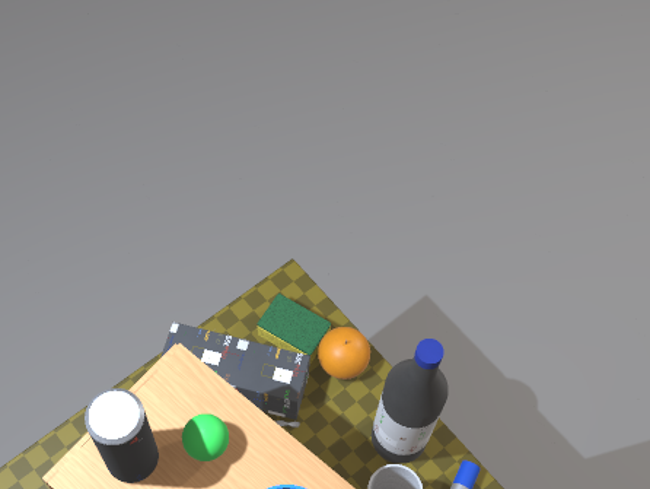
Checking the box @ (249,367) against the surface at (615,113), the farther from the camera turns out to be the surface at (615,113).
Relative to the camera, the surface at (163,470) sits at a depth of 3 feet.
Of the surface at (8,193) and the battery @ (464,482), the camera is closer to the battery @ (464,482).
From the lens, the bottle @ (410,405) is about 4 feet away.
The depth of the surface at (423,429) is 4 feet.
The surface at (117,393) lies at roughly 3 feet from the camera.
